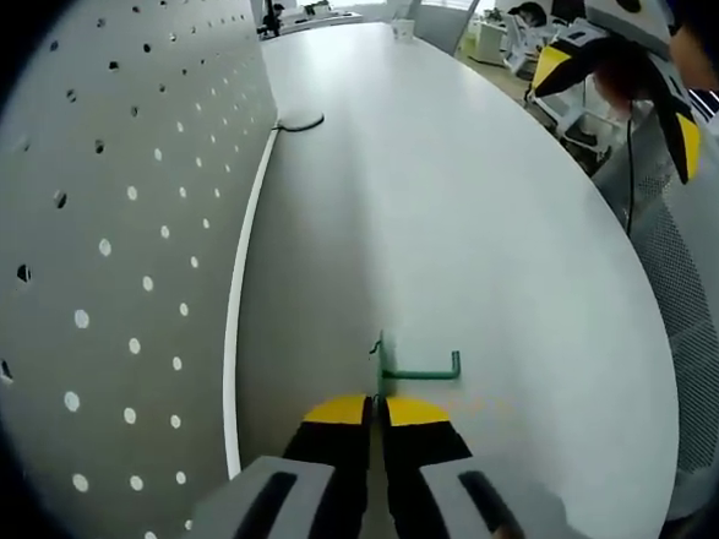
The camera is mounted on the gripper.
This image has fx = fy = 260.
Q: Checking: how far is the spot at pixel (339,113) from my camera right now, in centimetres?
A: about 27.6 centimetres
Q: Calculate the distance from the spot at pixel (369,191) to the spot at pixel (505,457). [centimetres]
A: about 20.2 centimetres
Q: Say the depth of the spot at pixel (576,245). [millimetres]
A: about 154 millimetres
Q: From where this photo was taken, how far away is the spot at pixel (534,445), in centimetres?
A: about 9.3 centimetres
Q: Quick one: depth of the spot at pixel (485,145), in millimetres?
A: about 224 millimetres
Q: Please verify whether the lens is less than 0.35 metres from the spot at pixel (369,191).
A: yes
